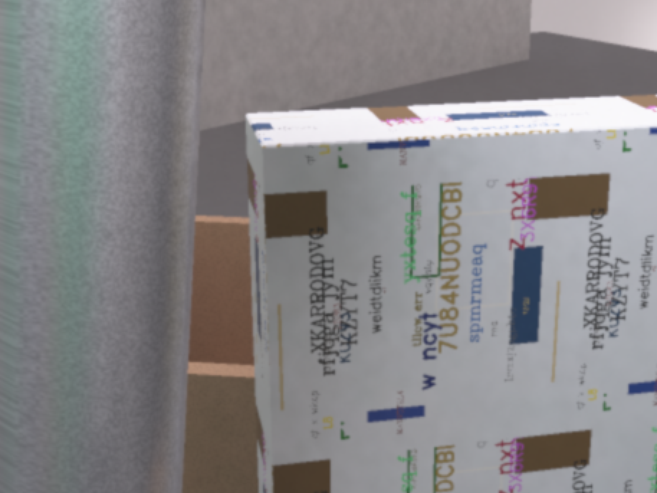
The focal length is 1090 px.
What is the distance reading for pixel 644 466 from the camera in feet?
1.462

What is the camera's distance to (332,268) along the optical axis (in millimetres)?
392

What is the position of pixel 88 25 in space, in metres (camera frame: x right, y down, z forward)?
(-0.048, -0.045, 0.221)

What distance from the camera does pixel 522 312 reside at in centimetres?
41.2

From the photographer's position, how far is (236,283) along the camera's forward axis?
0.818 m

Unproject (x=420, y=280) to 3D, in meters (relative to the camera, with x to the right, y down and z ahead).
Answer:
(0.034, 0.013, 0.400)

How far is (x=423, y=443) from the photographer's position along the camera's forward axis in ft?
1.386

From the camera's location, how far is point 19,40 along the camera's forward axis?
0.736 feet

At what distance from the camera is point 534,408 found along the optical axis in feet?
1.400

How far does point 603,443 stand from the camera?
438mm

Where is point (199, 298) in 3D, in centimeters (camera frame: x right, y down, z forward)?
(-9.7, 3.9, 82.7)

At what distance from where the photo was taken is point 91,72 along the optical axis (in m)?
0.224
